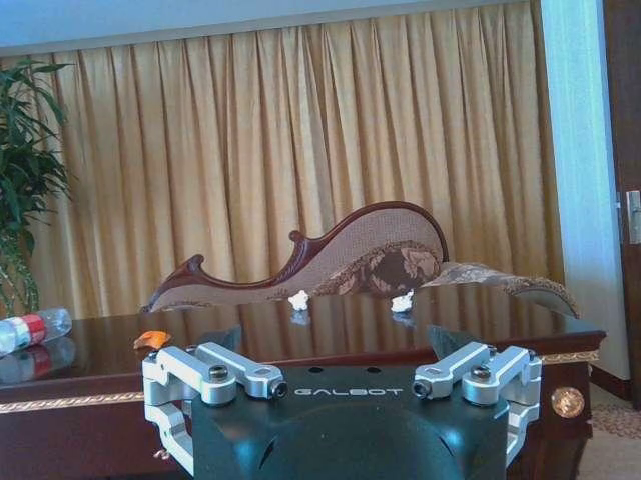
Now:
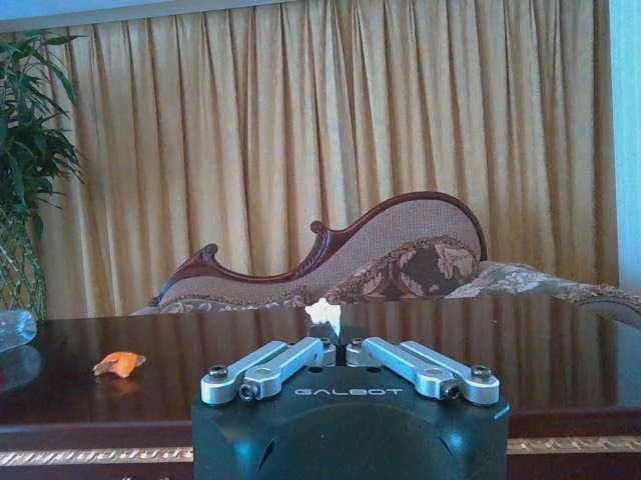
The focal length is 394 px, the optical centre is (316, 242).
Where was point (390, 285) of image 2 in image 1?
[362, 286]
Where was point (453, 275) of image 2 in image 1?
[417, 275]
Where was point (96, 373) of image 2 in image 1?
[135, 347]
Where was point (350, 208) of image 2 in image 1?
[325, 218]
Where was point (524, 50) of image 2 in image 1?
[476, 72]
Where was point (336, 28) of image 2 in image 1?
[307, 52]
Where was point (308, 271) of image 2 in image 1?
[289, 276]
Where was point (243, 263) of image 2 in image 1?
[227, 271]
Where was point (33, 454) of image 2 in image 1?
[103, 396]
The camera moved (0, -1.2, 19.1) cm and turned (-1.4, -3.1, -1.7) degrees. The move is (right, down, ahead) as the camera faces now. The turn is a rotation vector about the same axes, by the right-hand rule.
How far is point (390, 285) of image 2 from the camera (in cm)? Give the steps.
Same point in image 1: (362, 286)
Lens distortion: small
With the camera's turn undone = (362, 286) rotated by (1.4, 3.1, 1.7) degrees = (382, 278)
Shift in x = 382 - 390 = -8 px, too small to triangulate
Depth by eye ≈ 167.7 cm
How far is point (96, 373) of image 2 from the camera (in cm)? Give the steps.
Same point in image 1: (135, 347)
Lens distortion: small
With the camera's turn undone = (135, 347) rotated by (1.4, 3.1, 1.7) degrees = (158, 330)
Shift in x = 158 - 96 = 62 px
Pixels from centre = 158 - 316 = -158 px
Depth = (focal length × move right - pixels from centre × move ahead) / shift = (394 × 0 - (-158) × 19.1) / 62 = (0 - (-3017.8)) / 62 = 3017.8 / 62 = 48.7 cm
